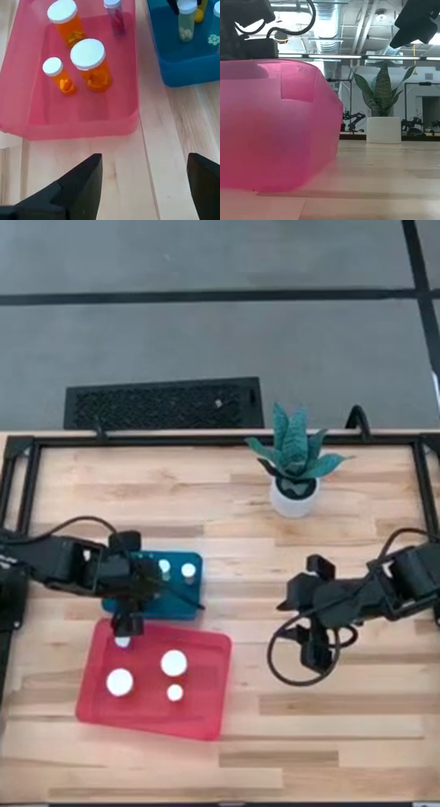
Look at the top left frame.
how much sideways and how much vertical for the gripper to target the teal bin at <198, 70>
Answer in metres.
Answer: That's 0.093 m to the right and 0.021 m up.
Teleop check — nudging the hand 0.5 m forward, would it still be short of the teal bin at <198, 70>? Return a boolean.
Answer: false
